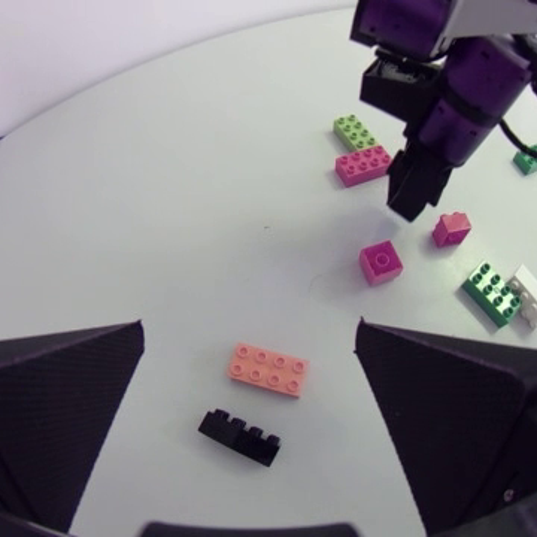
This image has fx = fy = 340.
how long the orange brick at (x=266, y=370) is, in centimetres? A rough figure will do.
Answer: 6 cm, roughly.
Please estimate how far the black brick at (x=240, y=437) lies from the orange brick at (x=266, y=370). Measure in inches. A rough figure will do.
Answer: That's roughly 2 in.
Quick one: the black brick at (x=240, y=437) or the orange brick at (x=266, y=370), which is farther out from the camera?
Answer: Probably the orange brick.
